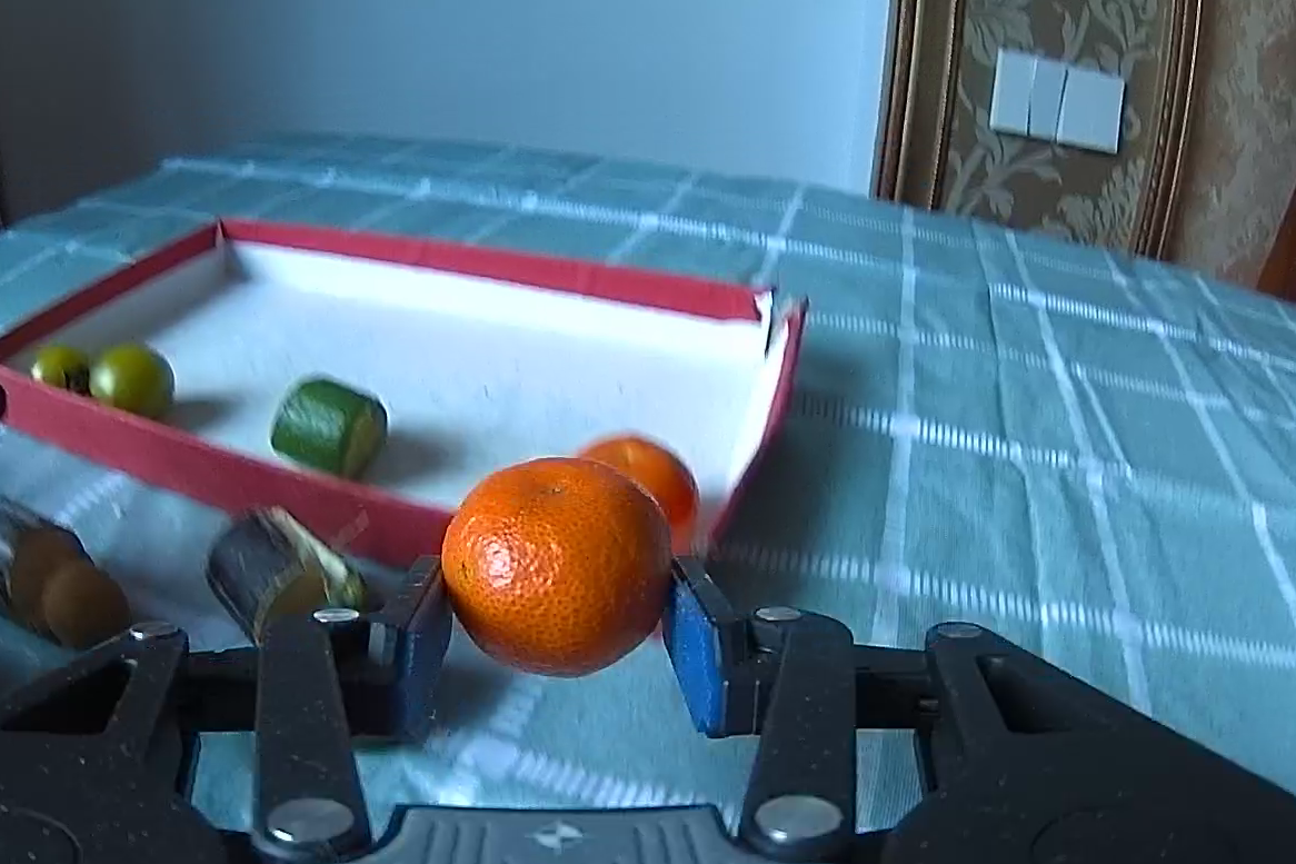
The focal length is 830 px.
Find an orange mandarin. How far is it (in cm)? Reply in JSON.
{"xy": [557, 565], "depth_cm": 11.9}
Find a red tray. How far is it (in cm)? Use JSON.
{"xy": [388, 515], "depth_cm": 23.4}
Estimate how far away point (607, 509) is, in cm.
12.5
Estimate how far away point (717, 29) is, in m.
0.870
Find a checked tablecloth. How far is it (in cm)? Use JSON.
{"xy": [1066, 437], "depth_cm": 33.1}
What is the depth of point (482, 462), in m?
0.307
